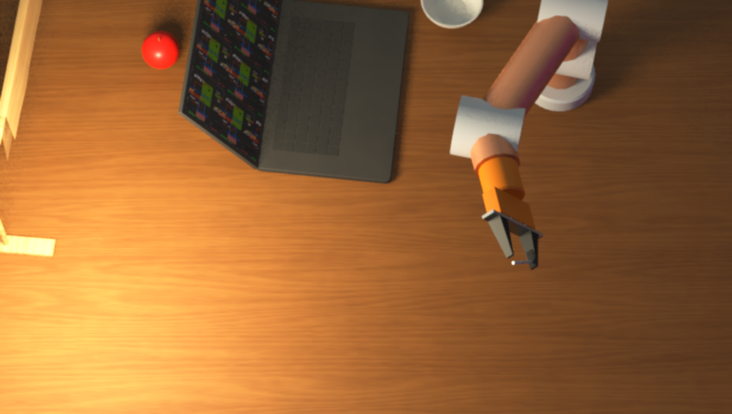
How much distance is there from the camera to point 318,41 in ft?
10.908

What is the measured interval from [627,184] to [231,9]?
731mm

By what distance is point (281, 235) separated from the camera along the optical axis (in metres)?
3.174

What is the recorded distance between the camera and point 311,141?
3.238m

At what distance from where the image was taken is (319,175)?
126.56 inches

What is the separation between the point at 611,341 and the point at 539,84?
0.450 metres

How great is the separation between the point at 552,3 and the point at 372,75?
439 mm

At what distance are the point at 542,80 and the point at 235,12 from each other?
0.579 meters

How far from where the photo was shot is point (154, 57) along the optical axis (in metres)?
3.265

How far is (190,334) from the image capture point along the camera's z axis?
3.094 metres

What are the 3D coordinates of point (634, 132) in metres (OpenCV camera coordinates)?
(0.461, -0.128, 3.269)

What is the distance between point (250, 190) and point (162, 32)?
322 millimetres

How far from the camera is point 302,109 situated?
3.264m

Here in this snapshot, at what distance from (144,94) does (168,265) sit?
32.8 centimetres

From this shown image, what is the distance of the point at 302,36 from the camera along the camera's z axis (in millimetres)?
3330

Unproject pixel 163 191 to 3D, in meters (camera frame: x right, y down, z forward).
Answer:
(-0.340, -0.025, 3.206)

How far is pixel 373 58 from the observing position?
10.868ft

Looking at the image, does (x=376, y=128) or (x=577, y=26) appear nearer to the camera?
(x=577, y=26)

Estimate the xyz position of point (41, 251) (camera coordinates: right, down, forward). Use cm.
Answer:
(-53.4, 7.3, 314.2)

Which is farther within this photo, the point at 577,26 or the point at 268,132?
the point at 268,132
